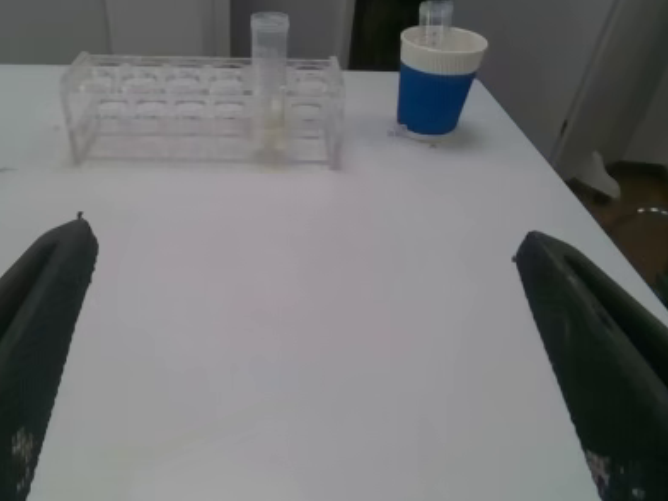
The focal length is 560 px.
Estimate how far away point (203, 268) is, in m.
0.385
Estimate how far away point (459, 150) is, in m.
0.525
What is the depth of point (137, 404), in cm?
29.7
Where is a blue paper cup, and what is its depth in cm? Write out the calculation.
Position in the image: (440, 67)
Edges: (439, 134), (444, 37)
Span in pixels = √((444 − 439)² + (134 − 37)²) = 97 px
Real span ≈ 9.0 cm
Distance from the camera = focal length × real span / span in pixels = 560 × 9.0 / 97 = 52.0 cm
